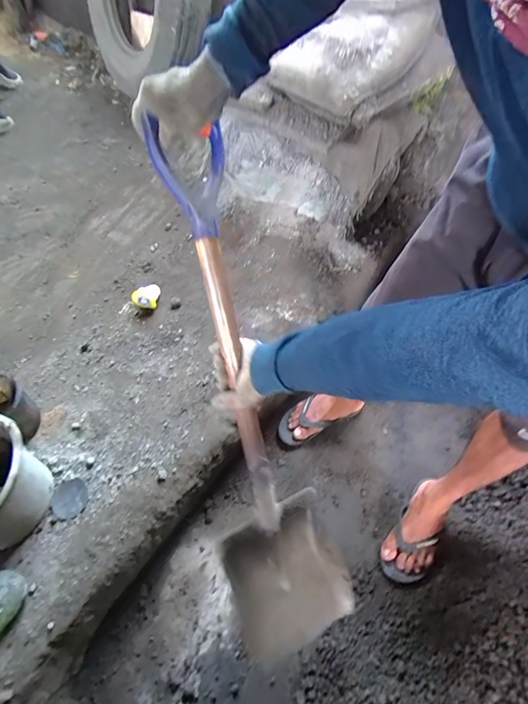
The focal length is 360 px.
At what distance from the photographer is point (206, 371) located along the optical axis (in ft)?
3.021

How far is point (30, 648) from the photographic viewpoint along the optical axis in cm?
64.2

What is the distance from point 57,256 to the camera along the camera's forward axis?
1218mm

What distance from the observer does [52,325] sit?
1.074 m

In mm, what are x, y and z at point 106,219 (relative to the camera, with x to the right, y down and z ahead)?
(-566, -475, 1290)

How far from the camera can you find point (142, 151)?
150.4 centimetres

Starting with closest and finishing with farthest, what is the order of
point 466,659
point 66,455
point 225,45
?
1. point 225,45
2. point 466,659
3. point 66,455

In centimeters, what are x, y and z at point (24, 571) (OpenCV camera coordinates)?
(-47.2, 43.3, 71.0)

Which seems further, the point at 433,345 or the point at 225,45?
the point at 225,45

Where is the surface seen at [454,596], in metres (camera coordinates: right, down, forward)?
(0.414, 0.531, 0.781)

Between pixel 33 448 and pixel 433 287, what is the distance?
0.924m

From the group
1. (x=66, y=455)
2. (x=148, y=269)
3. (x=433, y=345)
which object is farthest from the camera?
(x=148, y=269)

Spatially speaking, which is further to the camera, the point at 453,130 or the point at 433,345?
the point at 453,130

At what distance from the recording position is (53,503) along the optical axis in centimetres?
78.0

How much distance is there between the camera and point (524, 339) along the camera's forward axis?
19.4cm

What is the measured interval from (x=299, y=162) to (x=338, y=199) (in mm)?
177

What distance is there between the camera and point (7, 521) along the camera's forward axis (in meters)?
0.702

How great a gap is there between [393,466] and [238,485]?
426 millimetres

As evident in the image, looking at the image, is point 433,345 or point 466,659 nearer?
point 433,345

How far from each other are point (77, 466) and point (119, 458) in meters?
0.100

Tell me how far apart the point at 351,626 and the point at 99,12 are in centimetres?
232.8

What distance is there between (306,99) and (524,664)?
129.7 centimetres

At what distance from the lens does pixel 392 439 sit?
39.71 inches
